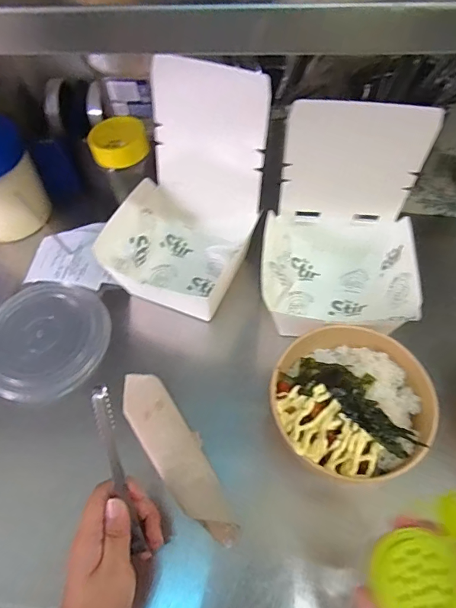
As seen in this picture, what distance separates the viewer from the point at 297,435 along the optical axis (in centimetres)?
36.6

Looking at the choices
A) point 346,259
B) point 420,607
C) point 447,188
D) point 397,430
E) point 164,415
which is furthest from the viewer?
point 447,188

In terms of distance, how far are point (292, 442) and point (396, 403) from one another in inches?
4.22

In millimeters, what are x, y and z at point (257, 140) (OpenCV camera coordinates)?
(30, -165, 428)

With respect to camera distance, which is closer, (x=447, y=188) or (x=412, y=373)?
(x=412, y=373)

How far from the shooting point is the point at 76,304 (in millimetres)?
493

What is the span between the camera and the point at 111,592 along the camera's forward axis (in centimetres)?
30.6

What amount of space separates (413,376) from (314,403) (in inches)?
3.89

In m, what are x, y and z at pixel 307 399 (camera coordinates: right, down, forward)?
(0.072, 0.086, 0.387)

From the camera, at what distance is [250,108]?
16.15 inches

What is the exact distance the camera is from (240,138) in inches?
17.31

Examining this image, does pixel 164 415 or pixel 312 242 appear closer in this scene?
pixel 164 415

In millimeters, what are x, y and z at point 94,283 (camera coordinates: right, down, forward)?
(-161, -25, 514)

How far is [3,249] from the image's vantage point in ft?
1.84

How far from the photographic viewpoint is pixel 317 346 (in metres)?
0.44

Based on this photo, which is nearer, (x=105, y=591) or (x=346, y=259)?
(x=105, y=591)

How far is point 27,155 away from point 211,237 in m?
0.25

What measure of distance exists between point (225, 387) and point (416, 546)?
331 millimetres

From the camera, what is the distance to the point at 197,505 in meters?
0.37

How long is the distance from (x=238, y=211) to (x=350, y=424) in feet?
0.86

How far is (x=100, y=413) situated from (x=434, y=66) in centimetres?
53.9

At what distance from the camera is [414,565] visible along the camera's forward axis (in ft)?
0.73

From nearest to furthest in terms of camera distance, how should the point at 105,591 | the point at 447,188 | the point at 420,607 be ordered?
the point at 420,607 → the point at 105,591 → the point at 447,188
